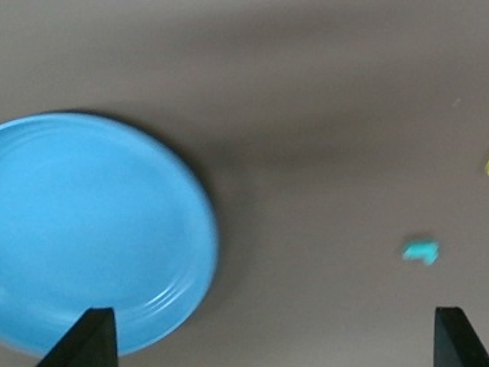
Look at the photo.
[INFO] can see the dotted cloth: no
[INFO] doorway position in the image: no doorway visible
